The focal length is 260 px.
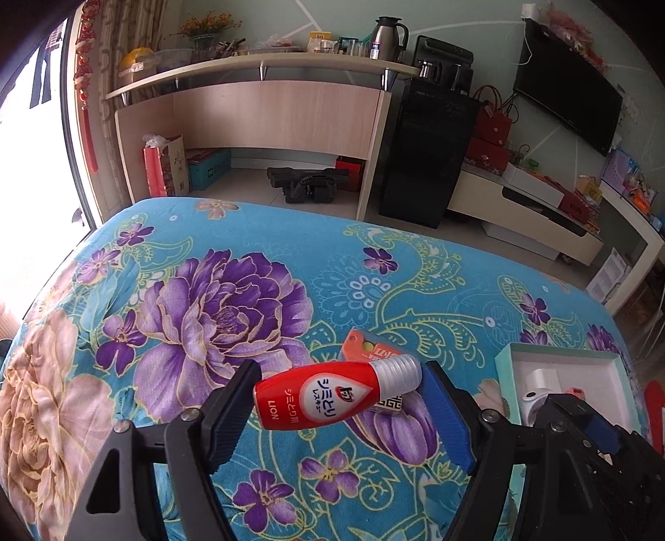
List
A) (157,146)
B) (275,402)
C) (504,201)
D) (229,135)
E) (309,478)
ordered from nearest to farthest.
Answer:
(275,402) → (309,478) → (157,146) → (504,201) → (229,135)

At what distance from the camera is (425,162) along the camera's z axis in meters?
1.056

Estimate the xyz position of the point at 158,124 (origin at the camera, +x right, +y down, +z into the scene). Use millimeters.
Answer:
(-968, -842, 1024)

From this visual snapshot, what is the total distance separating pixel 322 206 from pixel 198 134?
0.914 meters

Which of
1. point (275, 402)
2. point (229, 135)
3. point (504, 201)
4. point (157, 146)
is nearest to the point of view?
point (275, 402)

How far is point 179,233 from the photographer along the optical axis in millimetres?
321

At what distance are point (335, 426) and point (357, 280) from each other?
0.160 m

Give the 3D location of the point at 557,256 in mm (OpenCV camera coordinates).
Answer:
(1542, -143, 1275)

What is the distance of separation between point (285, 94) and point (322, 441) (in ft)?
4.563

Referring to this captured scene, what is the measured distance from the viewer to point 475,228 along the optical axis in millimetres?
1357

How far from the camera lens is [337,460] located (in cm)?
15.2

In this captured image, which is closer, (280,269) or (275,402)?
(275,402)

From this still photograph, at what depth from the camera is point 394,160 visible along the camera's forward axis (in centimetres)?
108.6

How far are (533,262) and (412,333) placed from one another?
1.512 metres

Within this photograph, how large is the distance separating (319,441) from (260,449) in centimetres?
4.5

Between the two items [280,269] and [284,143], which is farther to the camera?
[284,143]

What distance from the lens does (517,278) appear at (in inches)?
13.02

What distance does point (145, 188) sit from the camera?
1078 millimetres

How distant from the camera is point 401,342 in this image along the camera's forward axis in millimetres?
238

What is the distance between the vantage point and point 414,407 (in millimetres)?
190

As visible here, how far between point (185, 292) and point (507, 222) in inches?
58.62

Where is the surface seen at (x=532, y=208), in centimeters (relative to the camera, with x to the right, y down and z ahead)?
(110.6, -37.7, 109.2)

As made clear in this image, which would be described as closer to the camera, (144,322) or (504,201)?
(144,322)
